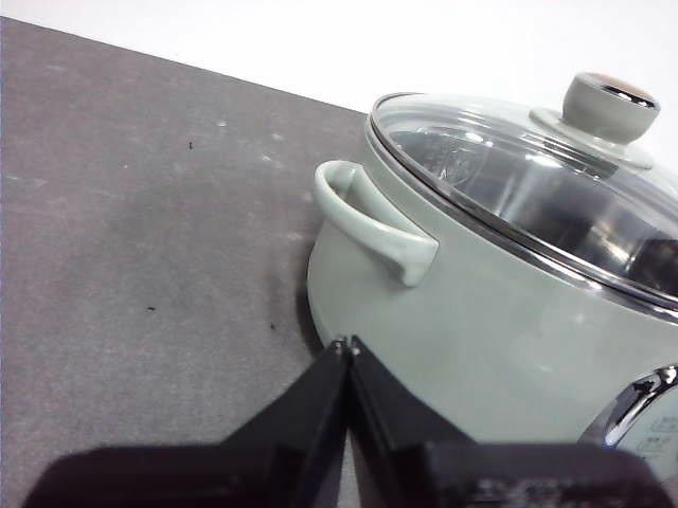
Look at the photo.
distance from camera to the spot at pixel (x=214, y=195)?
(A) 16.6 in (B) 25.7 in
A
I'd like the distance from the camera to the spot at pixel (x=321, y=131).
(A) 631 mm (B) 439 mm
A
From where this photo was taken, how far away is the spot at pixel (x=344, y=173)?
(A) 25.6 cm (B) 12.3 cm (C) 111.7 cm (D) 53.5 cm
A
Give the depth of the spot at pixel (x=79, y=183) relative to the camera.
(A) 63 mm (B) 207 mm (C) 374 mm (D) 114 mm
C
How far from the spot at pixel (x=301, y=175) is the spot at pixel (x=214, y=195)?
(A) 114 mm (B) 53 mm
A
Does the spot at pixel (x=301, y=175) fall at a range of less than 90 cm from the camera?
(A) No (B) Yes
B
